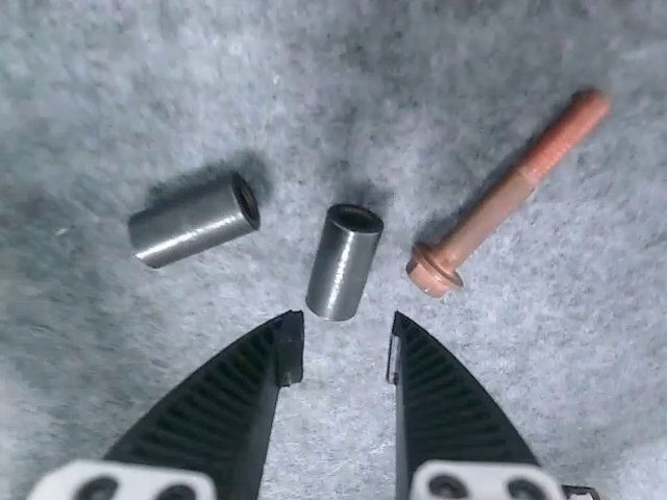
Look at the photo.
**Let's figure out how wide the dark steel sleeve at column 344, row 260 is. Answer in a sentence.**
The dark steel sleeve at column 344, row 260 has a width of 1.7 centimeters.

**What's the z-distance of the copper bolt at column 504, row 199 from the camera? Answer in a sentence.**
The estimated depth of the copper bolt at column 504, row 199 from the camera is 14.1 centimeters.

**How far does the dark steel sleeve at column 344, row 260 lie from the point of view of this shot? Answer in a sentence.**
The z-distance from the camera to the dark steel sleeve at column 344, row 260 is 14.1 centimeters.

